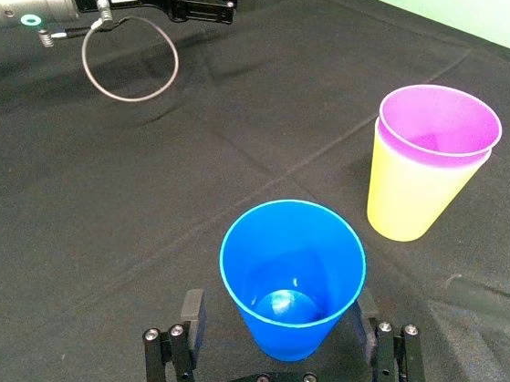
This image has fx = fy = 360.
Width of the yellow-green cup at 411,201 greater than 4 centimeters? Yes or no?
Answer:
Yes.
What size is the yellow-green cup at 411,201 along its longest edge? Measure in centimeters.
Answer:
It measures roughly 10 centimeters.
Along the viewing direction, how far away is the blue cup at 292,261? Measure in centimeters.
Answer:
Around 21 centimeters.
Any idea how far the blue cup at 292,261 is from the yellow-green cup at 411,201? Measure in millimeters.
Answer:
~80 millimeters
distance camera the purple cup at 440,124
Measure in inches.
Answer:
I'd estimate 9 inches.
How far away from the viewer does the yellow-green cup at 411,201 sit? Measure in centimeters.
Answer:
It's roughly 21 centimeters from the lens.
